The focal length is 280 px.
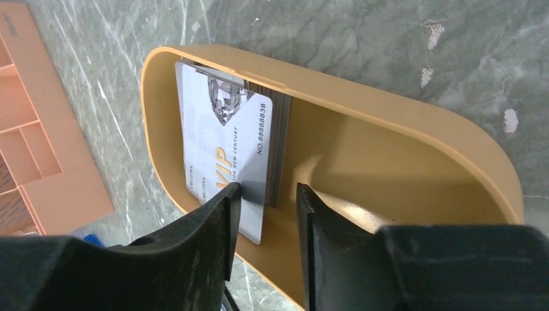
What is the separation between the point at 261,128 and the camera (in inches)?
5.04

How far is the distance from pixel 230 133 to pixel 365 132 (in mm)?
65

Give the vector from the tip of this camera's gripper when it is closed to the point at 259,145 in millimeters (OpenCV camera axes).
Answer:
(-3, -23, -17)

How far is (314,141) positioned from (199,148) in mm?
66

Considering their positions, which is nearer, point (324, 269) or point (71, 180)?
point (324, 269)

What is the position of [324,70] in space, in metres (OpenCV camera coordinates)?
(0.022, -0.040, 0.134)

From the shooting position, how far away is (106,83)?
305 millimetres

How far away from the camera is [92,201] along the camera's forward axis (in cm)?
42.4

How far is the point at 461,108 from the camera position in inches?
4.07

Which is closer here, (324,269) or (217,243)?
(324,269)

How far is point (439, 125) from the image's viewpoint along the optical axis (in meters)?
0.084

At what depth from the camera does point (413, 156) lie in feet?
0.390

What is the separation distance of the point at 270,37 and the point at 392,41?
64mm

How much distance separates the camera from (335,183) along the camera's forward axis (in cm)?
14.9

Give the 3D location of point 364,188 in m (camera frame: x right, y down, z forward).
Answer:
(0.042, 0.017, 0.139)

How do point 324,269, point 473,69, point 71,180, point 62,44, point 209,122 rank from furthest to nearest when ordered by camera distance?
point 71,180 > point 62,44 > point 209,122 > point 473,69 > point 324,269

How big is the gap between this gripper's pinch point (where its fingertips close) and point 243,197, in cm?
1.4

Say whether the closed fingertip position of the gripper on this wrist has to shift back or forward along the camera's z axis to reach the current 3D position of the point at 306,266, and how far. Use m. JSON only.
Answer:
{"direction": "back", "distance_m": 0.045}

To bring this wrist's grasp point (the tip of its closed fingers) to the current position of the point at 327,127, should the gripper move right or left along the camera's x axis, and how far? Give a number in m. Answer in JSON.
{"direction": "right", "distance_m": 0.030}

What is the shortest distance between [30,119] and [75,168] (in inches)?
4.01

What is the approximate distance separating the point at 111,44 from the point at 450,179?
30.2cm

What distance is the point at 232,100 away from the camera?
0.131 metres

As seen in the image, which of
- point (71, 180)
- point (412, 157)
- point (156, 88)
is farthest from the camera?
point (71, 180)

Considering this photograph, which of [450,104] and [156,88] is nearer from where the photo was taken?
[450,104]

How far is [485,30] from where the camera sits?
92 millimetres

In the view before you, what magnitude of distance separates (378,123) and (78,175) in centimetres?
46.9

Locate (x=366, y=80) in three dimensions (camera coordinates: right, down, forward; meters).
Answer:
(0.038, -0.032, 0.123)
